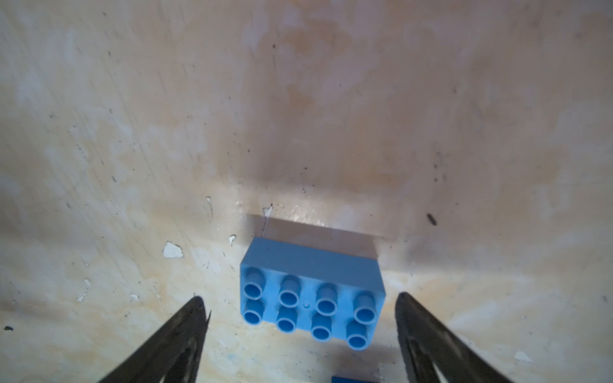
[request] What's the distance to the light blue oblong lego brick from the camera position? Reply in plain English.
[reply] 3.8in, roughly.
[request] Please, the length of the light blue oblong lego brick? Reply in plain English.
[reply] Around 2.5in, longest side.
